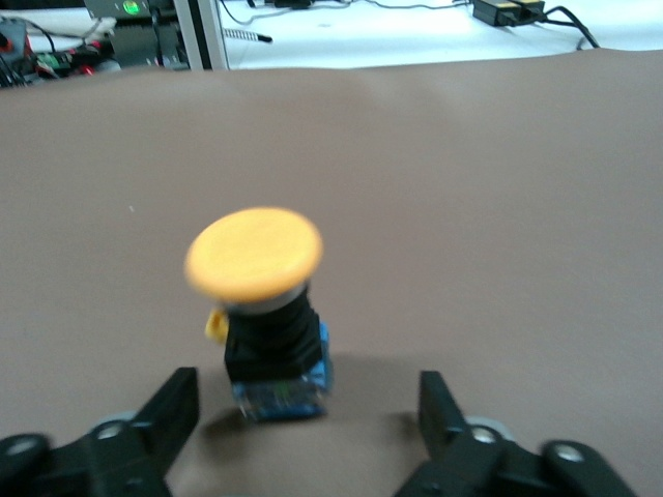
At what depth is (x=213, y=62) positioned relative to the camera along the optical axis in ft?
1.65

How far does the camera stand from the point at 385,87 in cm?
42.8

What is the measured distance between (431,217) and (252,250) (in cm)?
16.0

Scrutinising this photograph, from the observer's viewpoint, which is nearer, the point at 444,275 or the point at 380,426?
the point at 380,426

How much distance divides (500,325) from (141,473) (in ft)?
0.50

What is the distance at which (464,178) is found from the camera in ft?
0.92

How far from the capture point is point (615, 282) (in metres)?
0.20

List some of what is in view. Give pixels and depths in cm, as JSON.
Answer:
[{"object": "button", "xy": [267, 315], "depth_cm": 11.5}]

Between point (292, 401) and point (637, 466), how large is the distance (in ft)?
0.39

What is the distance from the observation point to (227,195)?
27.7cm

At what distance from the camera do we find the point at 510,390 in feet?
0.52

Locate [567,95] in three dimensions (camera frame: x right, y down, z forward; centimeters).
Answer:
(23.0, -15.6, 39.4)

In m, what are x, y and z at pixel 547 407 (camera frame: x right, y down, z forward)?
(0.081, 0.059, 0.152)

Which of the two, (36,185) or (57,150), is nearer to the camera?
(36,185)

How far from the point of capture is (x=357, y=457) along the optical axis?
0.460 feet

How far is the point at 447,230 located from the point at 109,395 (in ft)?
0.62

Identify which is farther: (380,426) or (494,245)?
(494,245)

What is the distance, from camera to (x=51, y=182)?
29.8 cm
